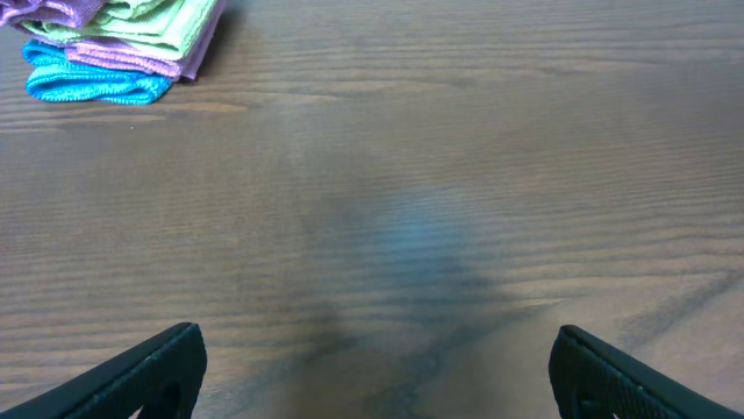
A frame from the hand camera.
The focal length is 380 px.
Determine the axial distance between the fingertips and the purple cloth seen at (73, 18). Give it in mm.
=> About 185 mm, forward only.
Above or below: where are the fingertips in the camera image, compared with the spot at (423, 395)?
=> The fingertips appear above the spot at (423, 395) in the camera image.
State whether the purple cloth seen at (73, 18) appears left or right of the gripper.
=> That's left.
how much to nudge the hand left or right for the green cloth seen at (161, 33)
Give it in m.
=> Around 0.146 m left.
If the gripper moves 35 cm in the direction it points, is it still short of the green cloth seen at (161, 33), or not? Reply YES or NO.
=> NO
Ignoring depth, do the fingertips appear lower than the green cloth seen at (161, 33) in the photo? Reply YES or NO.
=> YES.
